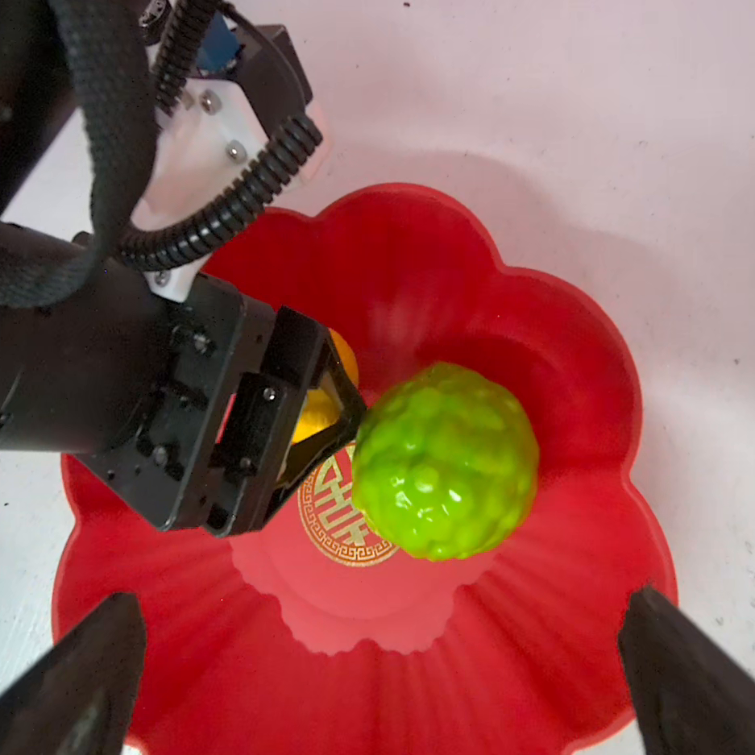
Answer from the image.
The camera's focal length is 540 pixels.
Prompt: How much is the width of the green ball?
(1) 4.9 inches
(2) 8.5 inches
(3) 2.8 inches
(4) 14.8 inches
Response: 3

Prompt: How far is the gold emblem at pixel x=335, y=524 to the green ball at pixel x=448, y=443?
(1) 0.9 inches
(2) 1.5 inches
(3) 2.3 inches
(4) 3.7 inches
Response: 4

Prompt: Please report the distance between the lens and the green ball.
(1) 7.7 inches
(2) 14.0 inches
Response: 1

